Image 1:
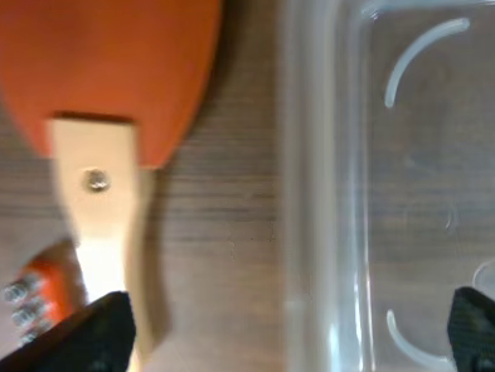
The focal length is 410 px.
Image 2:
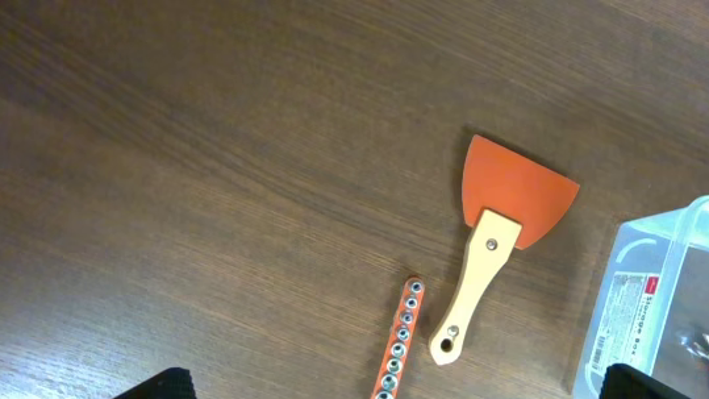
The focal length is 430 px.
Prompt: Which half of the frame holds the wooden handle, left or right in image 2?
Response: right

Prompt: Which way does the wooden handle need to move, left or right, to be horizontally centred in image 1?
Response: right

